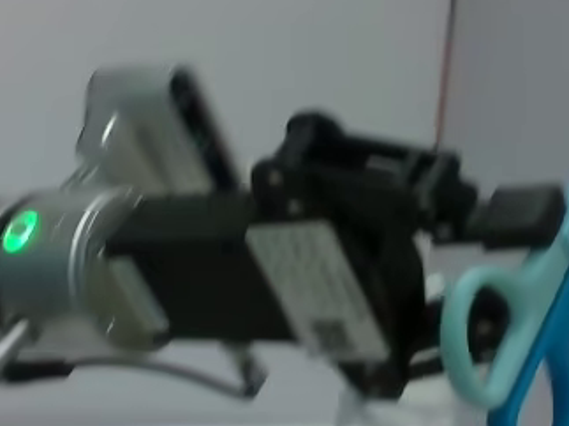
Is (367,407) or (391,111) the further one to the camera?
(391,111)

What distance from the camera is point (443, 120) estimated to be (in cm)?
95.0

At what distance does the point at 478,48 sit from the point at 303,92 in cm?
15.3

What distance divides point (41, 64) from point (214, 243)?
50.4 centimetres

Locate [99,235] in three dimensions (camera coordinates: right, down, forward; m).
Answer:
(-0.069, 0.008, 0.400)

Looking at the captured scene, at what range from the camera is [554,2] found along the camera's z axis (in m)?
0.810

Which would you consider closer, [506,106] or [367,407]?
[367,407]

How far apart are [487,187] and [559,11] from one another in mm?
156

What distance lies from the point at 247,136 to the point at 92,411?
25.8 cm

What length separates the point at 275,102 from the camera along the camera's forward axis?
2.931 feet

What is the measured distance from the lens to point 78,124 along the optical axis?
83.7 centimetres

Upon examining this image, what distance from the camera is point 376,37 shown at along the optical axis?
3.021 ft

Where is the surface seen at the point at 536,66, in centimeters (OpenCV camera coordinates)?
(19.5, -11.4, 82.5)

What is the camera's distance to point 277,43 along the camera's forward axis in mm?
888

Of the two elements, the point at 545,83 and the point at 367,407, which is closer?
the point at 367,407

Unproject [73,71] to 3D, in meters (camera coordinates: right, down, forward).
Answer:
(-0.164, -0.110, 0.831)

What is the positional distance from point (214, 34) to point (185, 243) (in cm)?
52.3

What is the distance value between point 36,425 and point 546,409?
1.301 feet

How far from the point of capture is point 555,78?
0.802 m

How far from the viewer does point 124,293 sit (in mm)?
402

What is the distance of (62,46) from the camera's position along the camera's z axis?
82.6cm
